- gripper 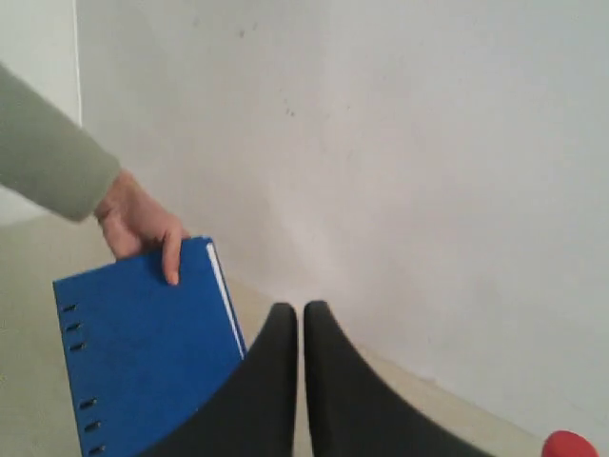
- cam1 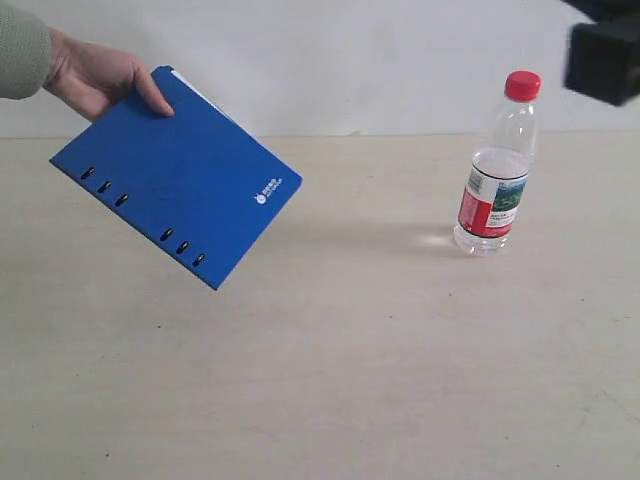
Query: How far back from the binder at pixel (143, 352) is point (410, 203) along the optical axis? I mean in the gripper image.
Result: Around 19.8 cm.
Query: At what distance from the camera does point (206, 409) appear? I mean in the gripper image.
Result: Around 7.2 cm.
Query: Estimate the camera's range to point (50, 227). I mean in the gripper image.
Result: Around 96.1 cm.
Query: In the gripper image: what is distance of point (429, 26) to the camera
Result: Around 54.9 cm.
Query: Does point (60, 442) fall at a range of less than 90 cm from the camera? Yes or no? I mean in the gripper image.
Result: Yes.
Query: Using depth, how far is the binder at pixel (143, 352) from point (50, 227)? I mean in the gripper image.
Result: Around 66.1 cm.
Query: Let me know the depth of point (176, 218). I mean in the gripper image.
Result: Around 48.7 cm.
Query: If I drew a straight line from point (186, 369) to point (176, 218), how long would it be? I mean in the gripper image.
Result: Around 15.3 cm.
